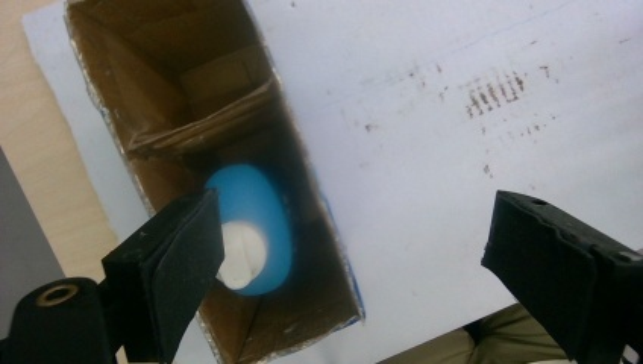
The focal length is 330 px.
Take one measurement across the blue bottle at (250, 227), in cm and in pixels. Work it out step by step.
True size ≈ 8.0 cm
Edges: (242, 164), (260, 293)
Size in the image = √((260 - 242)² + (293 - 164)²) = 130 px
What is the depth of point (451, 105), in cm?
36.9
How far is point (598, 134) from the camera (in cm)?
37.9
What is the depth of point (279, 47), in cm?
35.7
